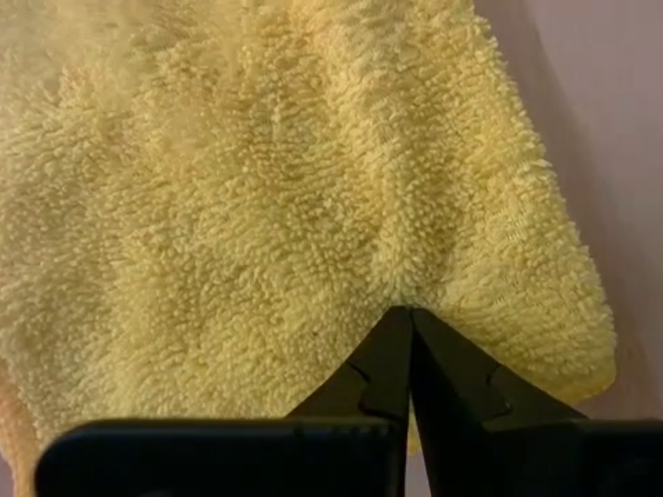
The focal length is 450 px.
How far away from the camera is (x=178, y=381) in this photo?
0.375 ft

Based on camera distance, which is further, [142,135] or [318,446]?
[142,135]

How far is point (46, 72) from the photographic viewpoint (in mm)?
119

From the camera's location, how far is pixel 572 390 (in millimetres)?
101

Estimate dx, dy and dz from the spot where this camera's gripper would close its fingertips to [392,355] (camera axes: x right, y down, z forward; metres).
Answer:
(-0.010, -0.002, -0.031)

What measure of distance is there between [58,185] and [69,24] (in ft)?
0.133

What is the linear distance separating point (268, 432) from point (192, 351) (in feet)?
0.282

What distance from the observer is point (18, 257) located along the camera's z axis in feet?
0.386

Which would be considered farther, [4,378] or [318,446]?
[4,378]

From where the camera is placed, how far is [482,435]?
0.181ft

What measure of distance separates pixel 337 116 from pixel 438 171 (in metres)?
0.028

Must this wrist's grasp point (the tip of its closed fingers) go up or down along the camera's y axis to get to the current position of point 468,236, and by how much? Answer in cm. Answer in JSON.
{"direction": "up", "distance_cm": 2.3}

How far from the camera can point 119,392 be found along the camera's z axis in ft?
0.382

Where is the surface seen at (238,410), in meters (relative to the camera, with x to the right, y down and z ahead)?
(-0.023, 0.040, 0.112)

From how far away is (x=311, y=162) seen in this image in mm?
112

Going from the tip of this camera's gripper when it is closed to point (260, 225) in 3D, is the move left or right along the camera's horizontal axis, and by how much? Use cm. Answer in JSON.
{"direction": "left", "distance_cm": 3.8}

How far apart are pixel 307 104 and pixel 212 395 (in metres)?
0.076

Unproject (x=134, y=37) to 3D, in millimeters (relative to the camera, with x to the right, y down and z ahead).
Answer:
(-48, -52, 116)

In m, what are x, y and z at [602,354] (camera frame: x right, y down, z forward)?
(0.064, 0.025, 0.099)

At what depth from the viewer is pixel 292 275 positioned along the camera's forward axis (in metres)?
0.110

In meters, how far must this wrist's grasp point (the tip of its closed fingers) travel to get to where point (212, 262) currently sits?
0.053

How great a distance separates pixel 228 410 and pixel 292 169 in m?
0.062

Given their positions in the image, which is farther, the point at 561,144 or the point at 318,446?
the point at 561,144

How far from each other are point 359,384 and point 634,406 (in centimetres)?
9.1

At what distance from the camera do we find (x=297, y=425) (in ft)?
0.113
